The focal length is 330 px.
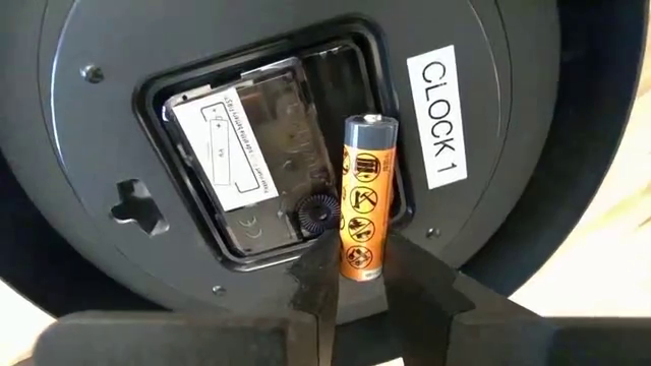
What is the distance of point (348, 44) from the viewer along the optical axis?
0.08 metres

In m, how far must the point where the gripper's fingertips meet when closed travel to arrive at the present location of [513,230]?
0.07

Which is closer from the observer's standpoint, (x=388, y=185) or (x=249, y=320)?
(x=249, y=320)

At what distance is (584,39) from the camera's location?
0.316 ft

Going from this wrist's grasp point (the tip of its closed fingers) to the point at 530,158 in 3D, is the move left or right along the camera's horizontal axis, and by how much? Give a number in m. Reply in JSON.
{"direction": "right", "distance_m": 0.062}

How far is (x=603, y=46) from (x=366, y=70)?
0.07 m

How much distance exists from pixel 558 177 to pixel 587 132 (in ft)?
0.06

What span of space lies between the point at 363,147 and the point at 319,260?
2.9 cm

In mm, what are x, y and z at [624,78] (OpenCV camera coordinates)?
(85, -31, 93)

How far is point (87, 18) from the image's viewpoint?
0.07 m

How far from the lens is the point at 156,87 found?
8.2cm

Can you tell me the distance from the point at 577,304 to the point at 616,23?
0.531ft

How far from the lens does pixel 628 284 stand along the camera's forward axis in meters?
0.18

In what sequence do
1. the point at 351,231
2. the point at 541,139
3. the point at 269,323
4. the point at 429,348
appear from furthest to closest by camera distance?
1. the point at 541,139
2. the point at 351,231
3. the point at 429,348
4. the point at 269,323

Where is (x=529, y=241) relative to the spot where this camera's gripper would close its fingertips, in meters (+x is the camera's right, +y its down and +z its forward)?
(0.066, 0.002, 0.014)

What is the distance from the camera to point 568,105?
10.7cm

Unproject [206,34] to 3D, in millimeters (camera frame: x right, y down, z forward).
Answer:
(-28, -36, 77)

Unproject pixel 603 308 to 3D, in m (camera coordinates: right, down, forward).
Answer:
(0.161, 0.072, 0.190)

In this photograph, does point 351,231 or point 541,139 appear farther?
point 541,139

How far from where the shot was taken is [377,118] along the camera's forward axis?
0.08 metres

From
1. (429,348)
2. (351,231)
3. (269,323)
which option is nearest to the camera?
(269,323)

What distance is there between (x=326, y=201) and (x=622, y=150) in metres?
0.14

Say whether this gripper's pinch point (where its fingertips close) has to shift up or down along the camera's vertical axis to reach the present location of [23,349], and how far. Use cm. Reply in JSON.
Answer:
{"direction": "down", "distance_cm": 6.4}

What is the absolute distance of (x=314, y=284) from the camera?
0.221ft

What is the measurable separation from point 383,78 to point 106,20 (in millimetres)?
67

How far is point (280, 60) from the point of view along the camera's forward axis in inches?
3.22

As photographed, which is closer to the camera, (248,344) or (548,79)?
(248,344)
